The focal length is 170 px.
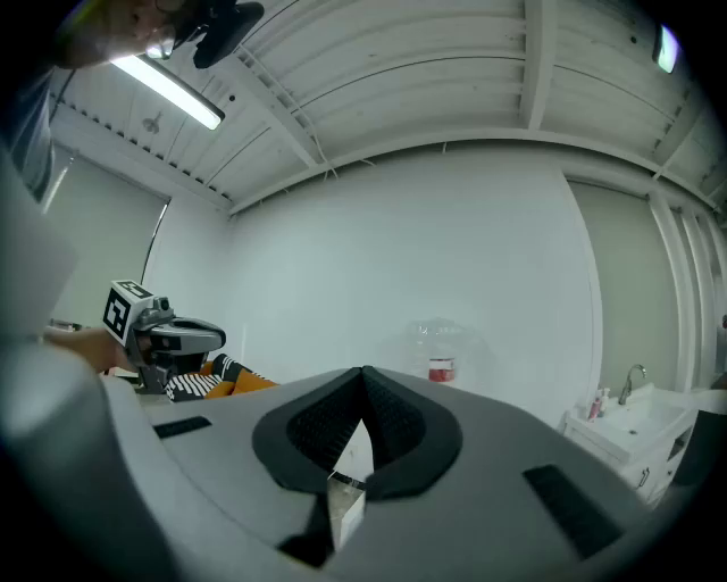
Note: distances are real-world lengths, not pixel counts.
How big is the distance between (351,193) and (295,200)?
0.699 m

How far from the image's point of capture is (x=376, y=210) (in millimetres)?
1202

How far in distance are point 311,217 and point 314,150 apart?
642 millimetres

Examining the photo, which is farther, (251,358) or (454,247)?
(251,358)

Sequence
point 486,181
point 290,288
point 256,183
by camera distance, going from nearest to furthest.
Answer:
point 486,181 → point 290,288 → point 256,183

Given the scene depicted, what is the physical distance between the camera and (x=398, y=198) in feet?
3.791

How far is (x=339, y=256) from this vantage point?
1236 mm

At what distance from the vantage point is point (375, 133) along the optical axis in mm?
1114

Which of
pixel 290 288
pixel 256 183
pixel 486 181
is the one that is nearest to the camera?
pixel 486 181

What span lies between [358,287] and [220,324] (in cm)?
194.5

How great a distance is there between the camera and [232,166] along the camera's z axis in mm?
1410

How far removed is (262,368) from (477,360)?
5.320ft

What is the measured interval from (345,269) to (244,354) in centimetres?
135.4

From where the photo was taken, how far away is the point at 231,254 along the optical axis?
200.5 cm

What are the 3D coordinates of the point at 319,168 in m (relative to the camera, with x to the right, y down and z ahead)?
(-0.423, -1.101, 1.376)

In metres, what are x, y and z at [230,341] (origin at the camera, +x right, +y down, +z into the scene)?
(-1.539, 0.613, 1.607)

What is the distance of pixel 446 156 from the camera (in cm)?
107.2

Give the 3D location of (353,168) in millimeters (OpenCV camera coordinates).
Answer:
(-109, -1106, 1409)

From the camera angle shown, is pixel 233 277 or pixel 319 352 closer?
pixel 319 352

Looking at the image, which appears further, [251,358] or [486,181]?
[251,358]

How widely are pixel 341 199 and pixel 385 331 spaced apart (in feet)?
3.707

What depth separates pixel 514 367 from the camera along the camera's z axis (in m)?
0.670

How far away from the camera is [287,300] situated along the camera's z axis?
52.93 inches
